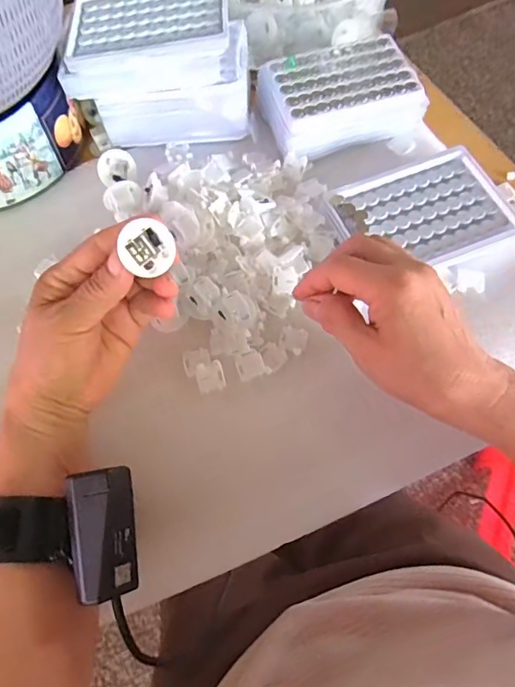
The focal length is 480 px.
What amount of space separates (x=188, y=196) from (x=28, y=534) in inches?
11.27

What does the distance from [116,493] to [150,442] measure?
0.07 meters

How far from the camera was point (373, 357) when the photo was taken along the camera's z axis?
0.28 m

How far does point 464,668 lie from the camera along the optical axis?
23.7cm

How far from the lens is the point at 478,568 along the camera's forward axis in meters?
0.43

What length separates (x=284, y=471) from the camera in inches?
13.14

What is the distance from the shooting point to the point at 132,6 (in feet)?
1.37

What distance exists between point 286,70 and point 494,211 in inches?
8.59

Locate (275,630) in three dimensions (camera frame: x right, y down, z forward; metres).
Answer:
(0.015, 0.227, 0.367)

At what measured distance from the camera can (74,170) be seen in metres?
0.46

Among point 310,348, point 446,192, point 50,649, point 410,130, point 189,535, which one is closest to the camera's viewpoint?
point 50,649

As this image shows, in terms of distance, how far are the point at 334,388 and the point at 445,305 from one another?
3.94 inches

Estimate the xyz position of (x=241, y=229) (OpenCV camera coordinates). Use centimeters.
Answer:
(-1.3, -9.4, 40.1)

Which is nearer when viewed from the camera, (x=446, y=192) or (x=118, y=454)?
(x=118, y=454)

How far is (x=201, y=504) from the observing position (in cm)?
32.1

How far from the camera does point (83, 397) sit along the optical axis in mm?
304

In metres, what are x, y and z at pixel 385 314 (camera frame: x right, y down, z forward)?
(0.071, -0.015, 0.268)

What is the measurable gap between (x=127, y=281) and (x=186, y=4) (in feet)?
0.89

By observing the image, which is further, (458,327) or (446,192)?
(446,192)

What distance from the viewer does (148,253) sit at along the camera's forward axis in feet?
0.94

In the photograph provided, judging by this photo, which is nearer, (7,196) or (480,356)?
(480,356)

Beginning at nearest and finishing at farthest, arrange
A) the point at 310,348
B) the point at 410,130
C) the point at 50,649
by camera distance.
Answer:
1. the point at 50,649
2. the point at 310,348
3. the point at 410,130

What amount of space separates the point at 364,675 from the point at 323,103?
43.3 centimetres
